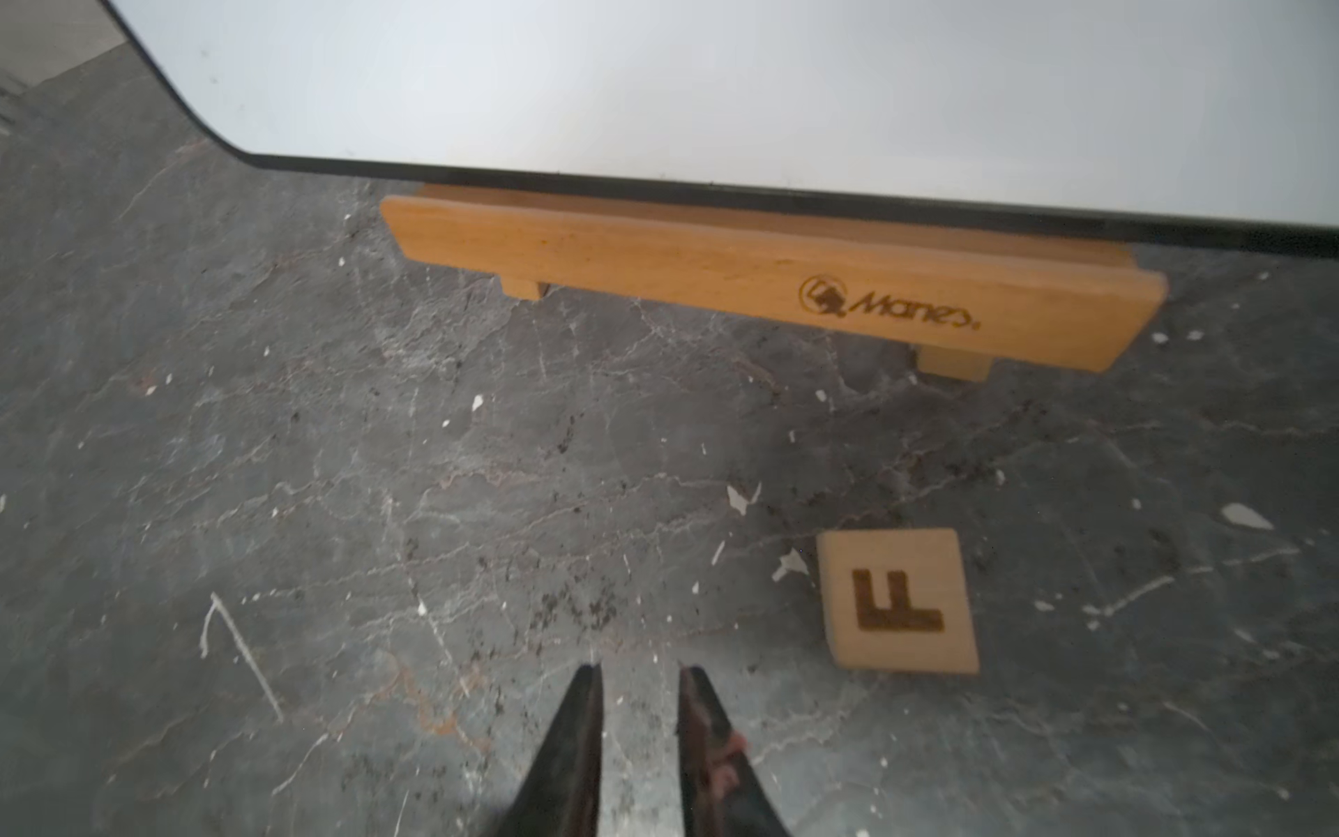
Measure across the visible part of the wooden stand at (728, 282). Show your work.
Real span ≈ 18.9 cm
Opposite edges: (405, 254), (1147, 320)
Apparent span = sqrt((1147 - 405)^2 + (320 - 254)^2) = 745 px
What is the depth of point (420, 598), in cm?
18.4
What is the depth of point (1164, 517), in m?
0.12
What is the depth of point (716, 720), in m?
0.08
